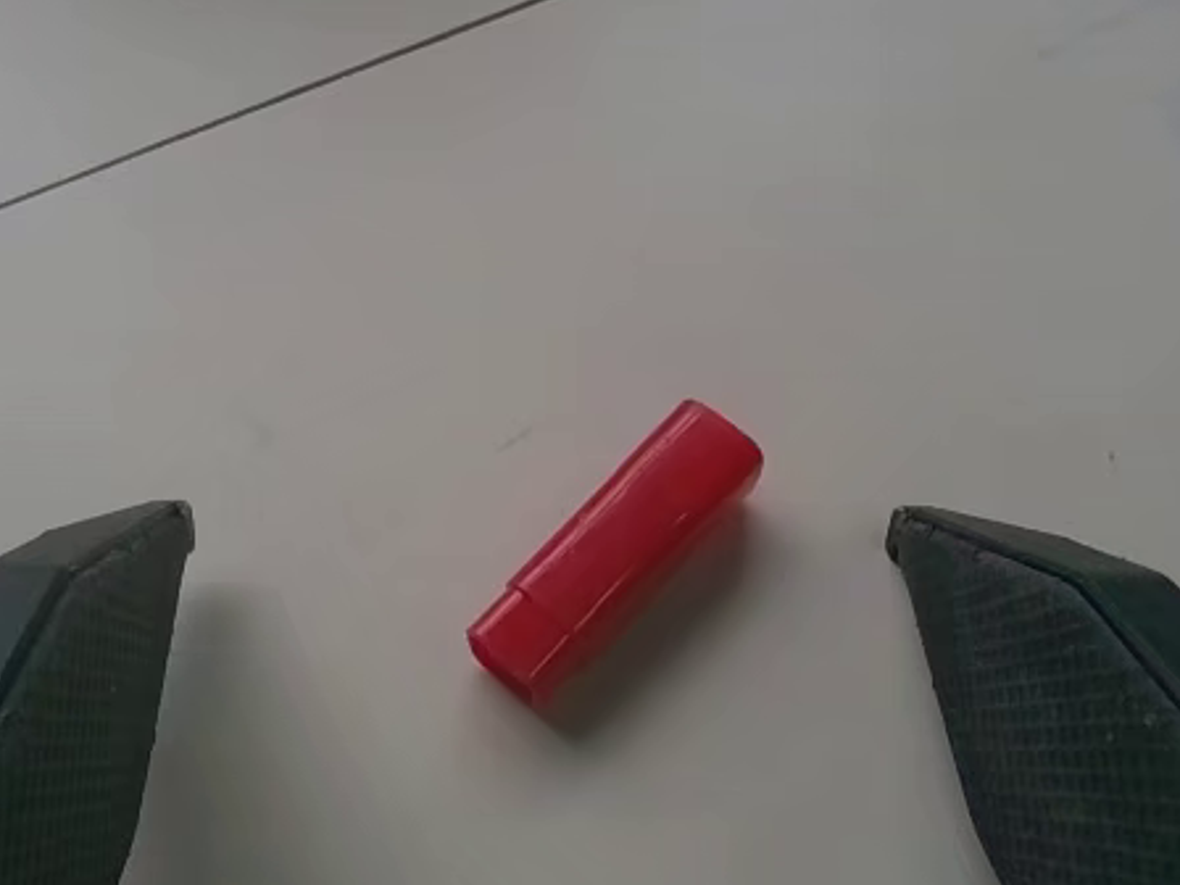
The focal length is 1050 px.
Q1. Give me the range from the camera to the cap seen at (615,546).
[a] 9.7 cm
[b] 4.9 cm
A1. a

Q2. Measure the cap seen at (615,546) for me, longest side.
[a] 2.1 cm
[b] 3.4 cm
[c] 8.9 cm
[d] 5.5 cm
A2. b

